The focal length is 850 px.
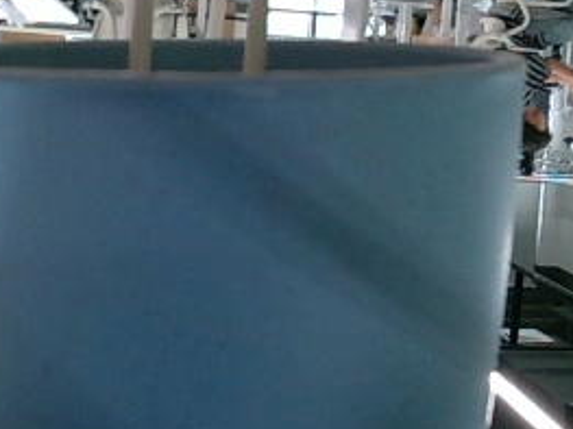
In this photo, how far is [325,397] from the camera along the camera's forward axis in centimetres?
8.8

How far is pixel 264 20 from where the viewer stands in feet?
0.413

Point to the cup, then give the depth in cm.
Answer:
[205, 323], 8.3 cm

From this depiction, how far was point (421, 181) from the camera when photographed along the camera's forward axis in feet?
0.286

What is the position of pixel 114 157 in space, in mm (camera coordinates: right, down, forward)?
(-16, -5, 78)

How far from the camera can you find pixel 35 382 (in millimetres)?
87

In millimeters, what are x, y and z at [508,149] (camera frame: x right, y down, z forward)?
(26, -8, 98)

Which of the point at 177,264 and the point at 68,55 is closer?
the point at 177,264

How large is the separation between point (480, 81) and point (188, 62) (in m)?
0.058

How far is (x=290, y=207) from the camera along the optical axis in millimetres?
81

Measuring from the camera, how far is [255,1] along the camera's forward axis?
0.424 ft

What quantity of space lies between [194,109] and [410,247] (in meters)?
0.027

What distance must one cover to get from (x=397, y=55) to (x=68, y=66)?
0.050 meters

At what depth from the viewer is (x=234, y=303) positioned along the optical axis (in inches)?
3.27

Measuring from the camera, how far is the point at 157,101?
0.250 feet

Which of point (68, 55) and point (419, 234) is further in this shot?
point (68, 55)

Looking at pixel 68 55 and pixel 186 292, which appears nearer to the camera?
pixel 186 292

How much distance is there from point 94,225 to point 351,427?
3.5 centimetres
